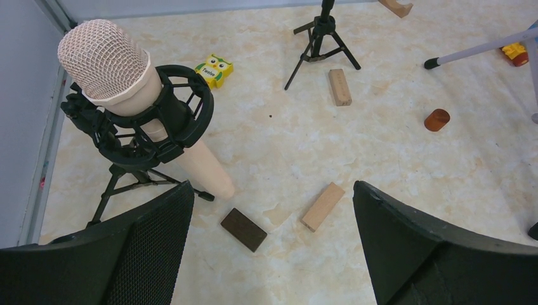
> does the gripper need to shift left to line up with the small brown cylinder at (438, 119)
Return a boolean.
false
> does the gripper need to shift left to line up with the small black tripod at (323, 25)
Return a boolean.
false
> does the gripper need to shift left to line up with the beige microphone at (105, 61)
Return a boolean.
true
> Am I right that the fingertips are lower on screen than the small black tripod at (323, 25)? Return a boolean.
true
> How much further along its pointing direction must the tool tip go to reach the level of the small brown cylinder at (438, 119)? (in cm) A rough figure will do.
roughly 25 cm
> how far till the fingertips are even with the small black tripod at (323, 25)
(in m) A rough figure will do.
roughly 0.37 m
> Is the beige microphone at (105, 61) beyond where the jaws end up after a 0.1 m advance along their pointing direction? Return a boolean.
false
